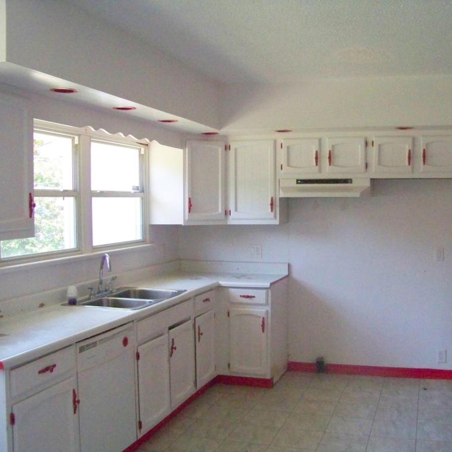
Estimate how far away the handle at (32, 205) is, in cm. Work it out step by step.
Opposite edges: (32, 192), (32, 218)
Real span: about 13.3 cm
Span in the image = 218 - 192 = 26 px
Focal length: about 570 px
Depth = focal length * real span / span in the image = 570 * 13.3 / 26 = 291.6 cm
